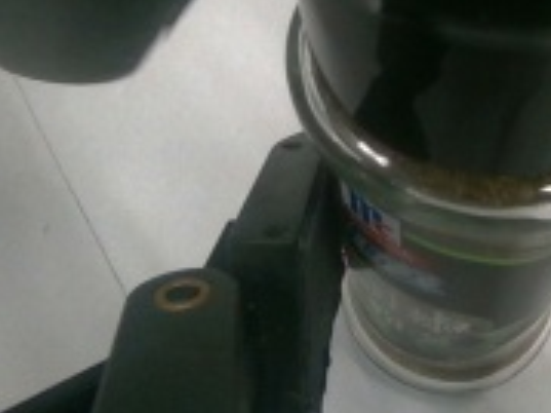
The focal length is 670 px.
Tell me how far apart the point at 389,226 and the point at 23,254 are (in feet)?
0.366

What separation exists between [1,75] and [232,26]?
5.8 centimetres

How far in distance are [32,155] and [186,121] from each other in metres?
0.035

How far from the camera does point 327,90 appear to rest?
0.184 ft

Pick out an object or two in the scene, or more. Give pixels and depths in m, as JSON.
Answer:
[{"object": "small label", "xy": [374, 223], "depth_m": 0.065}]

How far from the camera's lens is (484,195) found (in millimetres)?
54

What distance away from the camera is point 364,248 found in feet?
0.244

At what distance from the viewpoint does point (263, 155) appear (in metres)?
0.157

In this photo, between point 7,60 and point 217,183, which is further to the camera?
point 217,183

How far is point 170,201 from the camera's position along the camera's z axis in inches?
6.11

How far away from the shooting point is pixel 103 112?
170 millimetres

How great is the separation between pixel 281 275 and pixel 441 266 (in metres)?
0.016

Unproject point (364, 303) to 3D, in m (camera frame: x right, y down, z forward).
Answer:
(0.013, 0.014, 0.095)

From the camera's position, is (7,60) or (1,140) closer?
(7,60)

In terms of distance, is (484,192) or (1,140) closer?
(484,192)

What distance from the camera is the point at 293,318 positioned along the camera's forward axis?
6.9 cm

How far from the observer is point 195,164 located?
0.521ft

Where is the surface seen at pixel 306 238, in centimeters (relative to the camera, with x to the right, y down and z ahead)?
(0.3, 0.3, 7.0)
